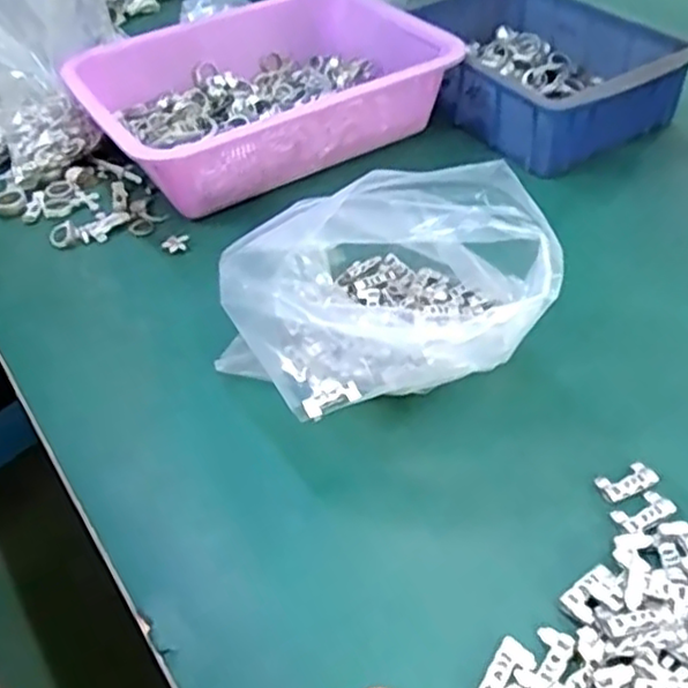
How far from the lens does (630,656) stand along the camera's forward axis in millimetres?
321

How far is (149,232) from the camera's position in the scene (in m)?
0.57

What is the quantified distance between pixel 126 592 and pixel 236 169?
1.072ft

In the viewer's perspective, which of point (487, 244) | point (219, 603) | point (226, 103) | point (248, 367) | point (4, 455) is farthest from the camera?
point (4, 455)

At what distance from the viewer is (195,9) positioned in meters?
0.72

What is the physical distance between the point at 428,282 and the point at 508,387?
0.283 ft

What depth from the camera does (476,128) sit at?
65.9 centimetres

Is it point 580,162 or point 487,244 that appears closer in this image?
point 487,244

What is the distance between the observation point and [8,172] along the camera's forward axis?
622mm

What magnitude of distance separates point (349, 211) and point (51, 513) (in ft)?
3.30

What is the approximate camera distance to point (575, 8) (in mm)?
709

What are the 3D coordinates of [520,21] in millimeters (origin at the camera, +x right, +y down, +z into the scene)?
(183, -336, 746)

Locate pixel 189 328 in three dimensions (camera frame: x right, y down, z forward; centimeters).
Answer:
(-10.4, -1.1, 49.4)

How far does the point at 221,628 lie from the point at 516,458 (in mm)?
179

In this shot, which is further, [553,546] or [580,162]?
[580,162]

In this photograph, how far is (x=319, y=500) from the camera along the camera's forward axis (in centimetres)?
39.7

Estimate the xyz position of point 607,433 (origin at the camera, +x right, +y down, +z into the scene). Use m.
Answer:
(0.149, 0.050, 0.420)

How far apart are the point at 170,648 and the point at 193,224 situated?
32.8 cm

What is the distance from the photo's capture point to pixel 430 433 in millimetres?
425

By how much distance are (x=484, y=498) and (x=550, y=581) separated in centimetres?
5.5

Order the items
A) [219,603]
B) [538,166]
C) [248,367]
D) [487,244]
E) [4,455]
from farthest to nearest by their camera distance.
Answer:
[4,455] → [538,166] → [248,367] → [487,244] → [219,603]

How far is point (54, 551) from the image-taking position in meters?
1.25

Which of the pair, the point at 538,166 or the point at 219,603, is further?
the point at 538,166
